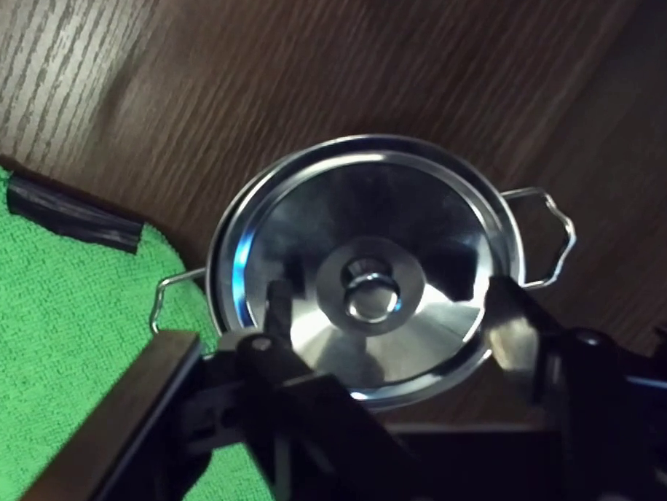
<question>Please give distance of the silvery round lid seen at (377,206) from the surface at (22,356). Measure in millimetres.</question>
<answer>161</answer>
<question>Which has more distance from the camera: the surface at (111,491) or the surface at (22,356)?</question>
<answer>surface at (22,356)</answer>
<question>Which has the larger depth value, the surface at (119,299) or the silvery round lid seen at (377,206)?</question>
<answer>surface at (119,299)</answer>
